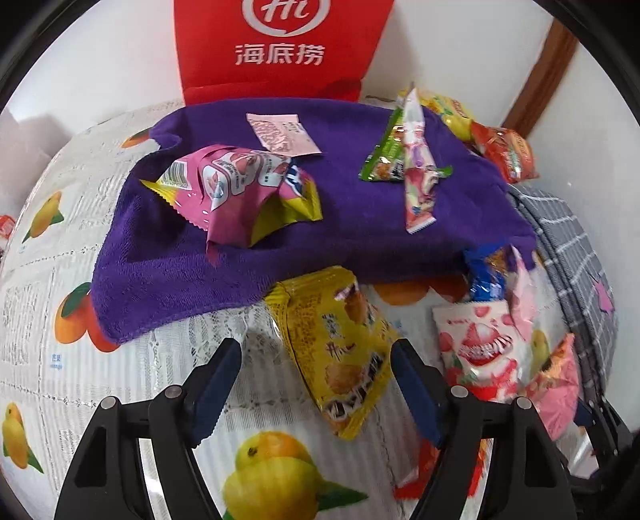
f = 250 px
Let me know the depth of the yellow snack packet seen at (x=336, y=352). Measure in cm.
Answer:
10.8
Let me know the depth of the small pink sachet seen at (x=282, y=133). Measure in cm.
Answer:
18.9
Let me know the depth of the fruit-print tablecloth seen at (x=132, y=384). Measure in cm.
Answer:
10.3
Let me know the depth of the pink-and-yellow packet seen at (x=236, y=192). Measure in cm.
Answer:
10.0
Let me know the depth of the surface at (x=294, y=326). Measure in cm.
Answer:
11.0
